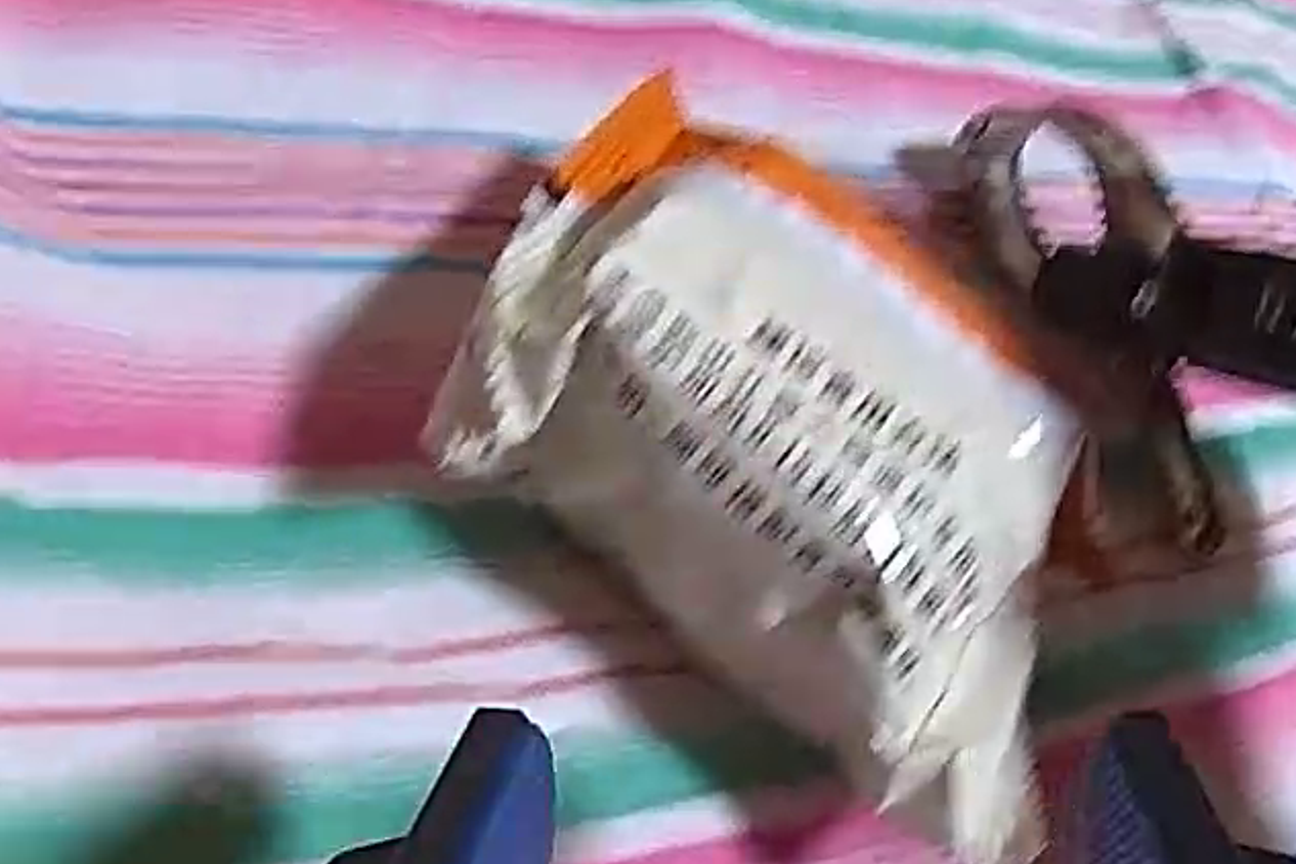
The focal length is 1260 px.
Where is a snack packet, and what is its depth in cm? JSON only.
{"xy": [713, 361], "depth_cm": 16.0}
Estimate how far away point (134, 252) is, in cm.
18.5
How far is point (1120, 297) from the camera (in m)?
0.242
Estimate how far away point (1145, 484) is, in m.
0.279
